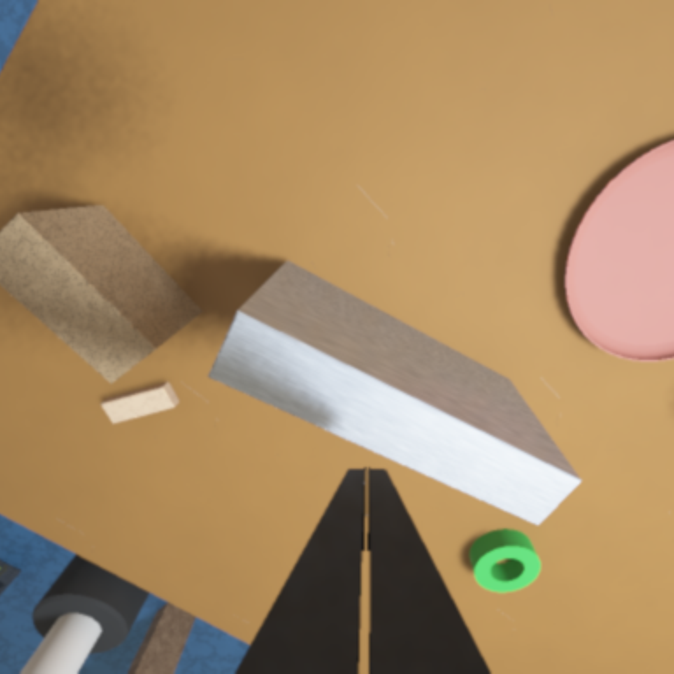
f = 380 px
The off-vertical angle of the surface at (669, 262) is 90°.
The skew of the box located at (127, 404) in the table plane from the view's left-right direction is 18°.
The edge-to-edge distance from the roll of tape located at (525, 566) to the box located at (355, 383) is 13 centimetres.
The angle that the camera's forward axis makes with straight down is 23°.
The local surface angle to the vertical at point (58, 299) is 90°.
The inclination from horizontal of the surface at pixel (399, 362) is 90°.
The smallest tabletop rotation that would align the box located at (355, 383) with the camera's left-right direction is 27°.
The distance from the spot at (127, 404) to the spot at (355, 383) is 22 centimetres.
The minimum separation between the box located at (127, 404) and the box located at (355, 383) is 10 centimetres.
